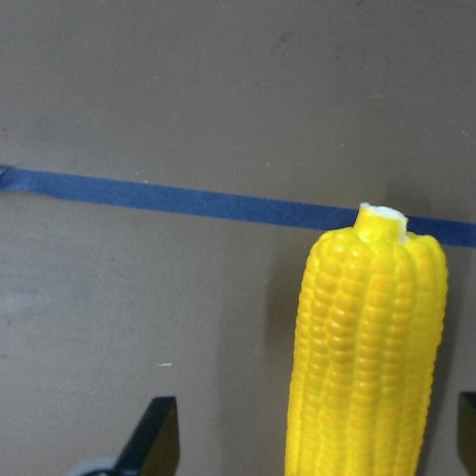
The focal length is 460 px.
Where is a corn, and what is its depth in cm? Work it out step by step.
Position in the image: (372, 299)
Opposite edges: (296, 336), (436, 350)
Apparent size = √((436 - 296)² + (350 - 336)²) = 141 px
Real size ≈ 4.7 cm
Distance from the camera = focal length · real size / apparent size = 460 · 4.7 / 141 = 15.3 cm
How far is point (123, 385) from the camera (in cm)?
19.1
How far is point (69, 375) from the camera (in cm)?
19.0
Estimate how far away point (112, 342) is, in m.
0.188
